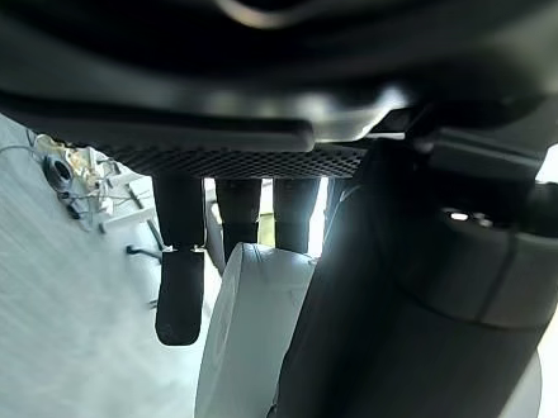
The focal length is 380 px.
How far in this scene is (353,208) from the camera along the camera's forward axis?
6.8cm

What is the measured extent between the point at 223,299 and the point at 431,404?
74mm

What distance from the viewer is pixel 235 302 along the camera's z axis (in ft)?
0.364

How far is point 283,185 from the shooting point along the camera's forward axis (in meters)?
0.157

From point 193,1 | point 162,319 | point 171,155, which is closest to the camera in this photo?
point 193,1

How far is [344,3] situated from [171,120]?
31mm

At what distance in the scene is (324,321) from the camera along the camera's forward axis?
0.230 feet

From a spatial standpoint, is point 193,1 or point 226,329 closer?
point 193,1

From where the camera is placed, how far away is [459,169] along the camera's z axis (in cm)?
6.2

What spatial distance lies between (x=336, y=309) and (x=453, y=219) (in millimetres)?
24

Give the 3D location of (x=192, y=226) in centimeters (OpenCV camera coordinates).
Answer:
(-3.2, 0.7, 14.2)

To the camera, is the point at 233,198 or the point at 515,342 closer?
the point at 515,342

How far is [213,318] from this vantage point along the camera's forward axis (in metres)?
0.128

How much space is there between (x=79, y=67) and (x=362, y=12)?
0.148 feet

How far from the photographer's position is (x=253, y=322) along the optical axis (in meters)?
0.108

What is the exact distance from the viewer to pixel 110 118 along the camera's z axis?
0.070 meters

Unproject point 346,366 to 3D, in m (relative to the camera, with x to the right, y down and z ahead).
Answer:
(0.012, 0.028, 0.067)

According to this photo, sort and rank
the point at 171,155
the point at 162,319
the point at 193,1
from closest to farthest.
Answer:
the point at 193,1, the point at 171,155, the point at 162,319

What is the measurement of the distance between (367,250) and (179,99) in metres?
0.039

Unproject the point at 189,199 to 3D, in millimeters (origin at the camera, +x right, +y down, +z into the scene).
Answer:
(-32, -3, 139)

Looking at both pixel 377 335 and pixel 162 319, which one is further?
pixel 162 319

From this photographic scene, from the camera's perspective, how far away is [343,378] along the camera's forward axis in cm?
6.7
